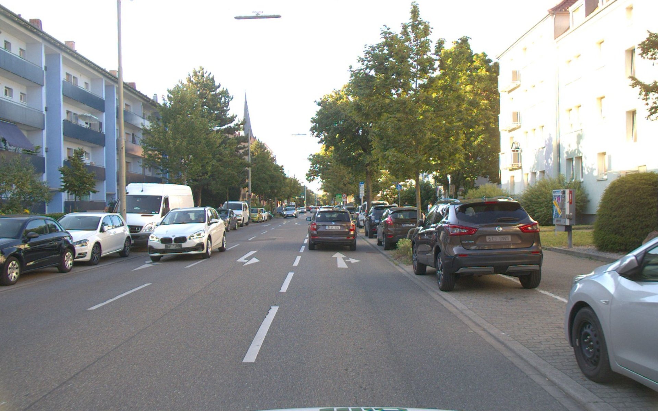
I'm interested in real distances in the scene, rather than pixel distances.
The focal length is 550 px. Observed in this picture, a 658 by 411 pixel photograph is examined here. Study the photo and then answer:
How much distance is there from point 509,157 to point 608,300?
3650cm

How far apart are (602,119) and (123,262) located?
24388mm

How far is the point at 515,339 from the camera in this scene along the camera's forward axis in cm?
625

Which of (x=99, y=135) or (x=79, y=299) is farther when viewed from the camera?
(x=99, y=135)

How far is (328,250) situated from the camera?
1949 cm

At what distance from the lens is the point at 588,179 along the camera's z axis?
98.3ft

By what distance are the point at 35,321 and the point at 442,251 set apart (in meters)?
6.61

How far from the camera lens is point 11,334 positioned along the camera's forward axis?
6.77m

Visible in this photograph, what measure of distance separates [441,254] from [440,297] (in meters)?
1.02

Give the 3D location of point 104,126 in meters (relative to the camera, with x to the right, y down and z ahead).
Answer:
(-19.55, -6.14, 46.93)

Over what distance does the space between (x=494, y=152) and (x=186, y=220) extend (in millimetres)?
34114

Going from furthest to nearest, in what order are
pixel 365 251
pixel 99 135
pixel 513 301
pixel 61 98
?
pixel 99 135 > pixel 61 98 > pixel 365 251 > pixel 513 301

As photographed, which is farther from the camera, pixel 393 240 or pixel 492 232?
pixel 393 240

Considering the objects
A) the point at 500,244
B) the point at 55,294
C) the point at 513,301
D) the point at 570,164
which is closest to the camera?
the point at 513,301

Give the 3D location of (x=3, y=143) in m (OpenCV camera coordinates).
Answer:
(-20.13, -3.42, 33.71)

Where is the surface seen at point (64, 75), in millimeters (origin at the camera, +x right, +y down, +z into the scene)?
(-20423, -9143, 41864)

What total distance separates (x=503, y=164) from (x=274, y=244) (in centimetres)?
2428

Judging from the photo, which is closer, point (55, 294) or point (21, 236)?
point (55, 294)

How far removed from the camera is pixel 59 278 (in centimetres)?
1290

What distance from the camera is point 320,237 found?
18751 millimetres

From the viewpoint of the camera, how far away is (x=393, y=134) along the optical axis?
15.0m

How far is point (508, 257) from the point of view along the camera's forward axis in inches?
368

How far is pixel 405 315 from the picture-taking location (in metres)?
7.82
